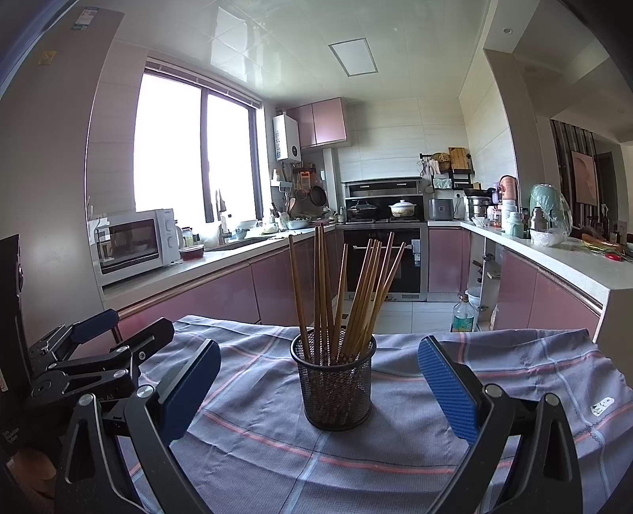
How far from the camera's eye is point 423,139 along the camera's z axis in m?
2.332

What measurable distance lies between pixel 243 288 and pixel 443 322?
1629mm

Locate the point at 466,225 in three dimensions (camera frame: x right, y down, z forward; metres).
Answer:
(1.225, -0.400, 1.713)

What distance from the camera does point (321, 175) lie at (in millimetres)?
2876

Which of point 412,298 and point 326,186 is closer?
point 412,298

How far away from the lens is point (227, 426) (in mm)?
244

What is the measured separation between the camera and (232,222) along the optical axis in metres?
1.761

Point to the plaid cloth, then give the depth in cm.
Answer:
(395, 443), 20.3 cm

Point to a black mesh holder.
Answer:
(334, 385)

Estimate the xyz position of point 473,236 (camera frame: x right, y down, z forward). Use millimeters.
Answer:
(1272, -308, 1680)

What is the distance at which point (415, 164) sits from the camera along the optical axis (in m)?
2.454

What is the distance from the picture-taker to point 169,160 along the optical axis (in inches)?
52.61

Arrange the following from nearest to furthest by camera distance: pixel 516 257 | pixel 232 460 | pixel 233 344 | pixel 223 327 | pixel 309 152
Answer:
pixel 232 460, pixel 233 344, pixel 223 327, pixel 516 257, pixel 309 152

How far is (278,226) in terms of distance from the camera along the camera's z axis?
2.287 metres

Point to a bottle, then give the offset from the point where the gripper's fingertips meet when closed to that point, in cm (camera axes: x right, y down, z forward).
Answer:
(461, 314), offset (101.2, 25.1, 136.1)

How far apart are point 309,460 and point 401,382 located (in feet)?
0.549

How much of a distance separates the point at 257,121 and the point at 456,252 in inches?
96.72

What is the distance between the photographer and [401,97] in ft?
7.257

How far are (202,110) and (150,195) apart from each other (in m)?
0.921

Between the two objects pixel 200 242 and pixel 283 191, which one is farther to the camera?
pixel 283 191
